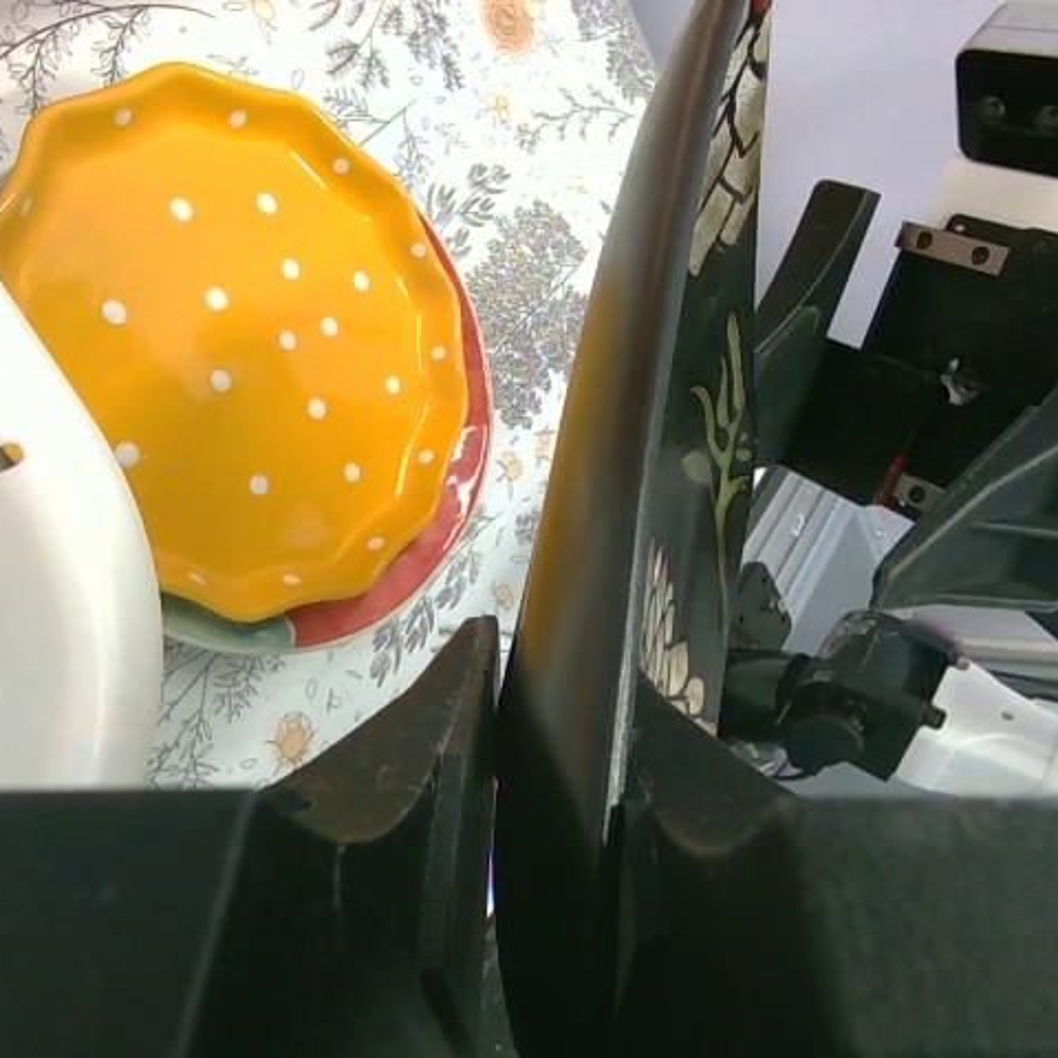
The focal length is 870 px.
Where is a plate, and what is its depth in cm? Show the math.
Pixel: (230, 281)
Edges: (122, 85), (382, 573)
Size in the image = sqrt((382 - 122)**2 + (573 - 85)**2) = 553 px
Real size ~ 19.2 cm
Depth = focal length * real size / size in the image = 870 * 19.2 / 553 = 30.2 cm
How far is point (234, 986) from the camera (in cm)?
3.1
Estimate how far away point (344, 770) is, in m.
0.082
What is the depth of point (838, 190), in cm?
28.6
